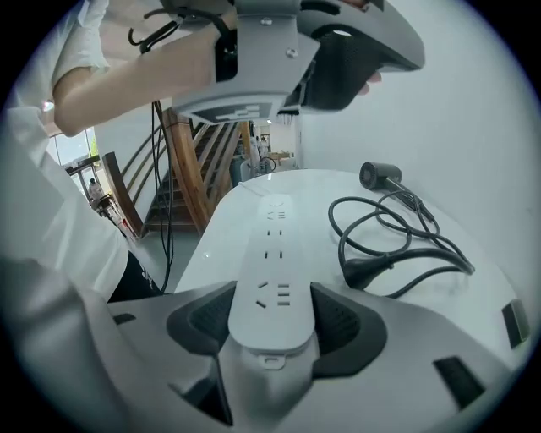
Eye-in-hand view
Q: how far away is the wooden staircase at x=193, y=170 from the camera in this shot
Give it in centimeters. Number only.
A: 90.4
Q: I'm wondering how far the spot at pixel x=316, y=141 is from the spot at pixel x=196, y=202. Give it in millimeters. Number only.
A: 1582
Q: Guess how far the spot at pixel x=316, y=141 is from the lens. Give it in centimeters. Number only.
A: 147.7
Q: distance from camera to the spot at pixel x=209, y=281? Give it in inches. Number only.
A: 4.7
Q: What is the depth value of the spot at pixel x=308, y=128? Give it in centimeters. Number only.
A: 184.2
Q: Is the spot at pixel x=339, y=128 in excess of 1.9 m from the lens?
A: Nope
